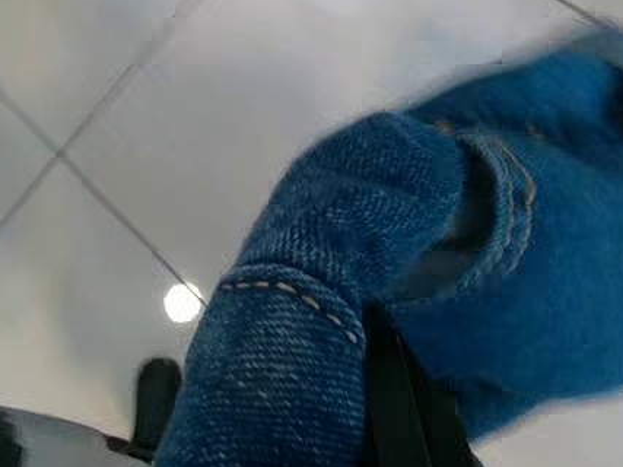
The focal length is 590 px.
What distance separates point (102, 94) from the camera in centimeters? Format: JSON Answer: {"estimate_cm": 81.6}
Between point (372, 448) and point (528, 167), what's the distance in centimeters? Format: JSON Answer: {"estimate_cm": 8.4}
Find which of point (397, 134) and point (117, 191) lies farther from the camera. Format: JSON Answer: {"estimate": "point (117, 191)"}
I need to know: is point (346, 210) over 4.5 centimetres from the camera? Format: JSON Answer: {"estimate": true}
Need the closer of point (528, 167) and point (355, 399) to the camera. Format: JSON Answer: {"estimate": "point (355, 399)"}
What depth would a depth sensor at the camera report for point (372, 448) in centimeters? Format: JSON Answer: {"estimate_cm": 7.4}
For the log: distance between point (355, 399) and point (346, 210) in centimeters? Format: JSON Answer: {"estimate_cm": 2.8}
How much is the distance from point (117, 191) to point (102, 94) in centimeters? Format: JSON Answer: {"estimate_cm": 15.2}
